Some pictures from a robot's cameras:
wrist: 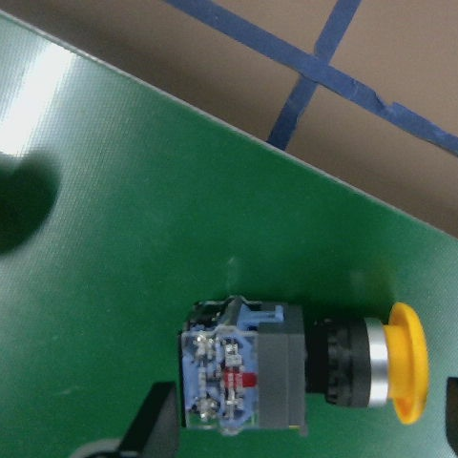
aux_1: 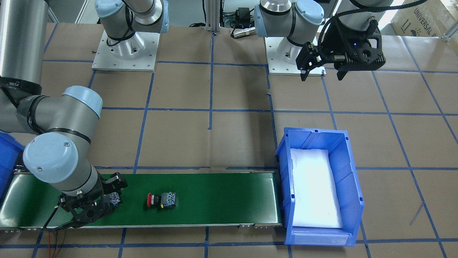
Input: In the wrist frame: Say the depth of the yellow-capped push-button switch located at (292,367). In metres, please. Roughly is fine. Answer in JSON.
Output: {"answer_m": 0.13}
